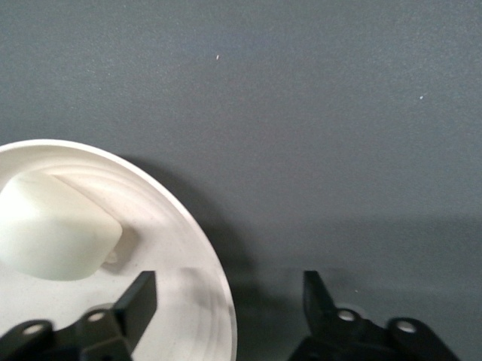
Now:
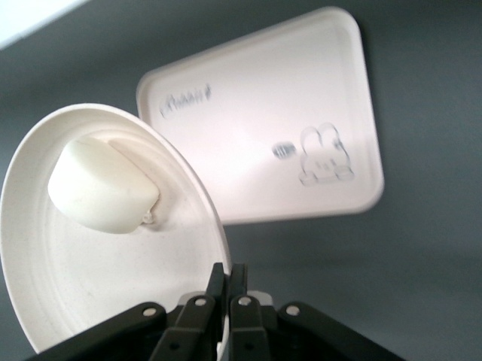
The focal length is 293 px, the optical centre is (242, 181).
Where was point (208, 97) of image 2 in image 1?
out of view
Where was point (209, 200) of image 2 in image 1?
moved
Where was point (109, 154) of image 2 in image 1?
moved
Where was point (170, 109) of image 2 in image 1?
out of view
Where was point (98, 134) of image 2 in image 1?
moved
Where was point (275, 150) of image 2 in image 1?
out of view
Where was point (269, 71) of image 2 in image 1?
out of view
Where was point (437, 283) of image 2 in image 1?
out of view
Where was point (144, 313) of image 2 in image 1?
on the gripper
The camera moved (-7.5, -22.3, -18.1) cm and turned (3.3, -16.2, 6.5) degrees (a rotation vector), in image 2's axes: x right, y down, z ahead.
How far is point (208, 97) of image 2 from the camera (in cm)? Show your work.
Match in image 1: out of view, so can't triangulate
Depth ≈ 38.0 cm
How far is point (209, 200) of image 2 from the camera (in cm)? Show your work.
Match in image 1: it moved, so can't triangulate
Depth ≈ 15.3 cm
